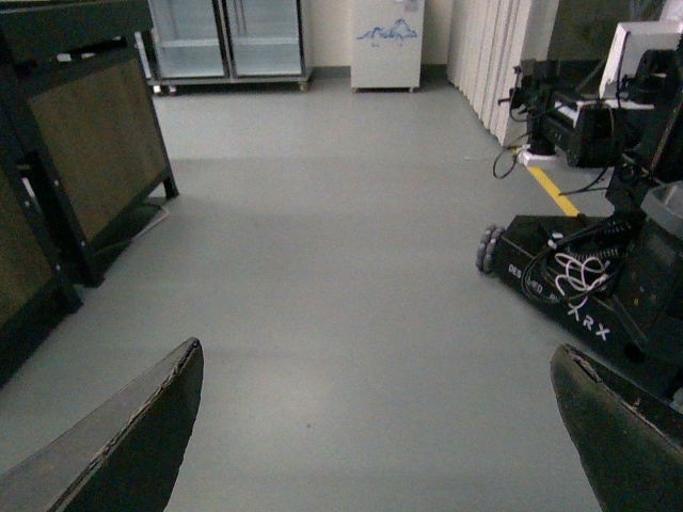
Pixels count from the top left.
1. What's the distance from my viewpoint to pixel 613,409?
[A] 0.043m [B] 0.079m [C] 0.023m [D] 0.145m
B
2. Which has the lower depth value, pixel 164,482 or pixel 10,131?
[A] pixel 10,131 [B] pixel 164,482
B
3. Estimate the real-world distance between pixel 603,465 and pixel 10,131.
[A] 2.540m [B] 0.663m [C] 1.298m
C
